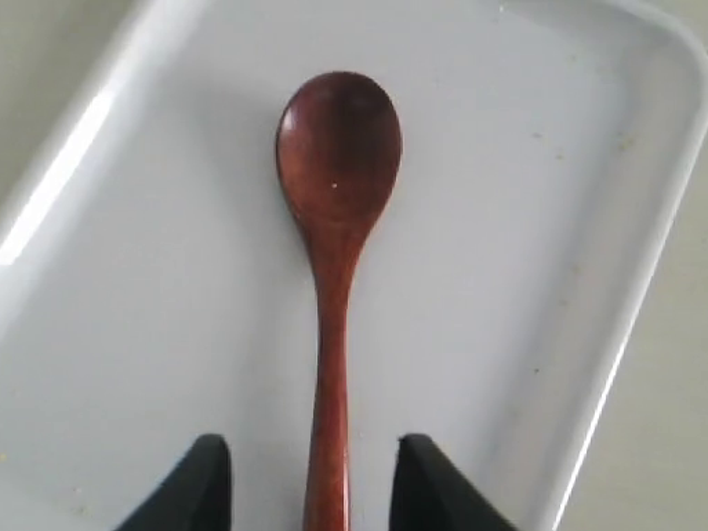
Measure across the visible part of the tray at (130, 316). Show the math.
True size ≈ 19.7 cm
Opposite edges: (25, 175), (603, 399)
Size in pixels = √((603 - 25)² + (399 - 175)²) = 620 px
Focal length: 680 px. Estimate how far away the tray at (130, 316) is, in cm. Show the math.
Depth = focal length · true size / size in pixels = 680 · 19.7 / 620 = 21.6 cm
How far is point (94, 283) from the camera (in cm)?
22.2
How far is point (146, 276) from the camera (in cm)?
22.3
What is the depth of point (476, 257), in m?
0.23
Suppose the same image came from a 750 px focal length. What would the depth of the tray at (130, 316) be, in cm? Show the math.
Depth = focal length · true size / size in pixels = 750 · 19.7 / 620 = 23.8 cm
